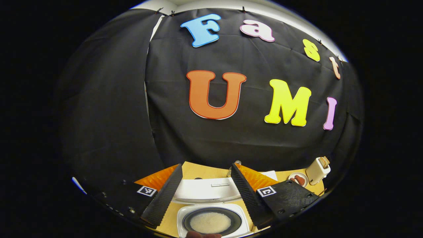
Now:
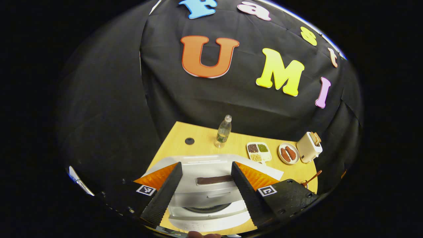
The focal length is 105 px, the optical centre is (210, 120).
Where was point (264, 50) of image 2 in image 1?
[271, 82]
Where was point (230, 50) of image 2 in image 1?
[238, 87]
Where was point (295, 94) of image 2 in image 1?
[303, 124]
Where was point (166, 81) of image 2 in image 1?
[174, 121]
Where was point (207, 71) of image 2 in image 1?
[215, 112]
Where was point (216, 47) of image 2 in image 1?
[223, 84]
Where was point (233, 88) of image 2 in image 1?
[242, 128]
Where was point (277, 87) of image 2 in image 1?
[286, 121]
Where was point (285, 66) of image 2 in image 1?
[293, 97]
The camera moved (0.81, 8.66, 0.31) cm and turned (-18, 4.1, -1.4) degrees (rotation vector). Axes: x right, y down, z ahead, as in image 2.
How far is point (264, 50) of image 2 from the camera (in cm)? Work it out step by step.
Same point in image 1: (271, 82)
Lens distortion: too large to triangulate
Depth by eye ~ 43.4 cm
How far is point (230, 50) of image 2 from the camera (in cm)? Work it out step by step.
Same point in image 1: (238, 87)
Lens distortion: too large to triangulate
Depth by eye ~ 47.3 cm
